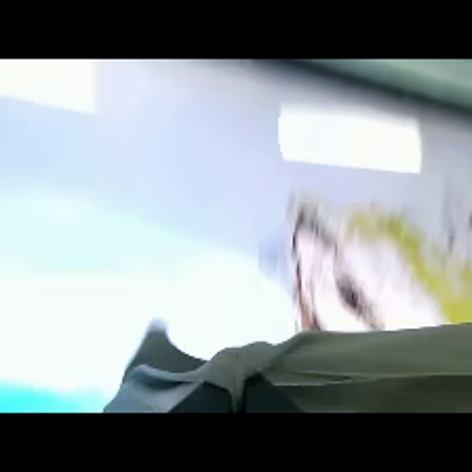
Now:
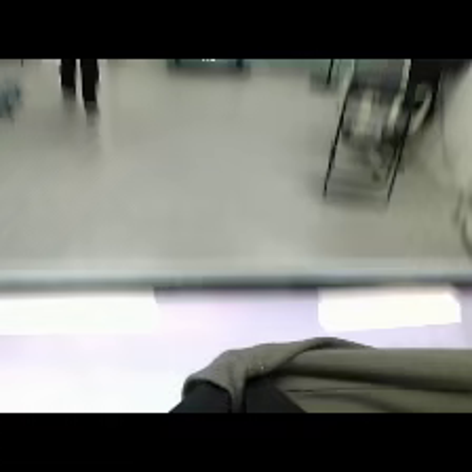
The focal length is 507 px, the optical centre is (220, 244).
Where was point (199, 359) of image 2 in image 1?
[149, 234]
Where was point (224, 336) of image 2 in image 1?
[182, 207]
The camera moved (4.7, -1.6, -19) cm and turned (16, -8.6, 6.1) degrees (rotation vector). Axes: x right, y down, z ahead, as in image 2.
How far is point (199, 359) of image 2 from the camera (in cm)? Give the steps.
In image 1: (149, 234)
Lens distortion: small
With the camera's turn undone = (149, 234) rotated by (-16, 8.6, -6.1) degrees = (232, 382)
Shift in x = 232 - 199 = 33 px
Pixels from centre = 232 - 220 = 12 px
Depth = (focal length * move right - pixels from centre * move ahead) / shift = (507 * 4.7 - 12 * (-19)) / 33 = (2382.9 - (-228)) / 33 = 2610.9 / 33 = 79.1 cm
